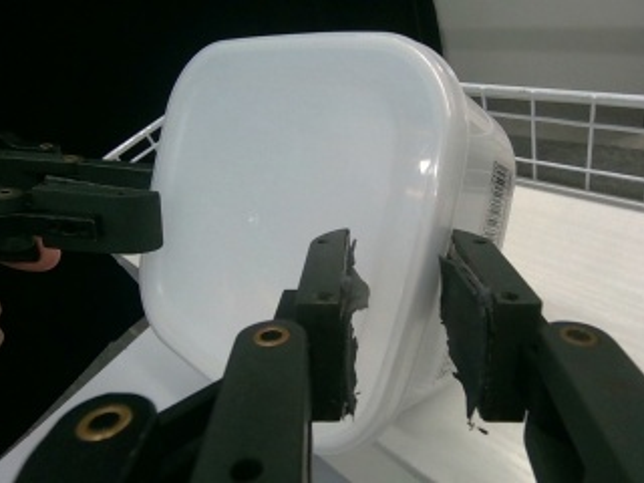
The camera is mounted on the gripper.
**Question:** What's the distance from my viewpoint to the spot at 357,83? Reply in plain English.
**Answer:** Around 12.8cm.

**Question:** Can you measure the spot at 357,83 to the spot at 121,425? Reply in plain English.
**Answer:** Estimated: 10.6cm.

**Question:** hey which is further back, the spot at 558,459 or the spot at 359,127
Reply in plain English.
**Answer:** The spot at 359,127 is further.

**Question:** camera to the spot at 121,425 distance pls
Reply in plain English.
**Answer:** 5.6cm from the camera.

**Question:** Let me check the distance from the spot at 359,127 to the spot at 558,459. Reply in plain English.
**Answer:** roughly 9.5cm

